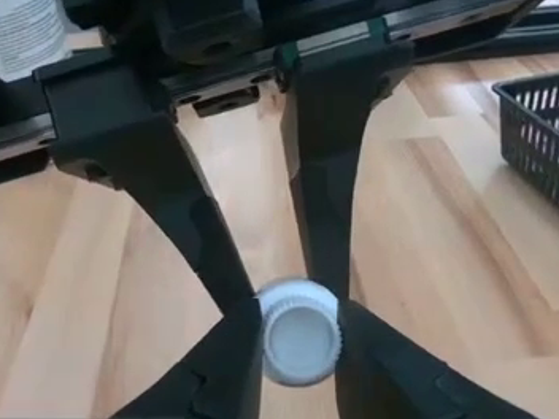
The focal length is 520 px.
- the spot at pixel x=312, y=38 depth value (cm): 13.4
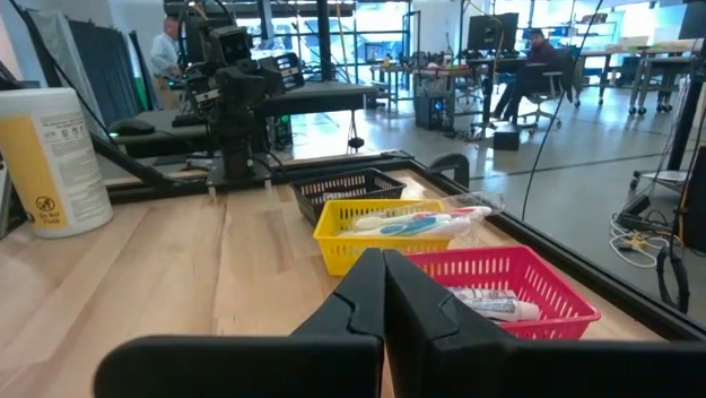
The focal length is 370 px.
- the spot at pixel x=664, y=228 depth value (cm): 211.8
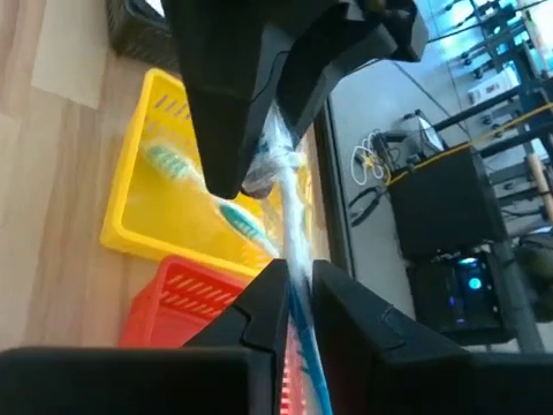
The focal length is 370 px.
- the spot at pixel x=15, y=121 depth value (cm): 21.6
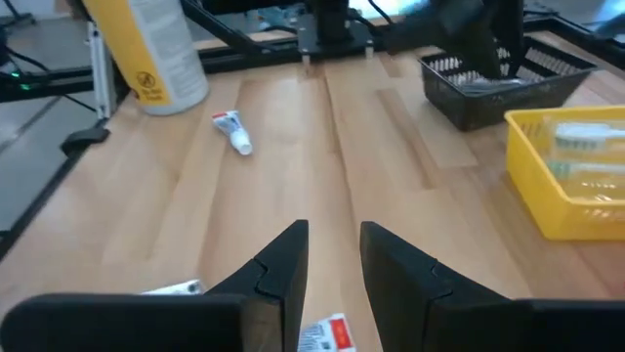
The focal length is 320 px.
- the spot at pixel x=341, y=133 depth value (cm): 37.9
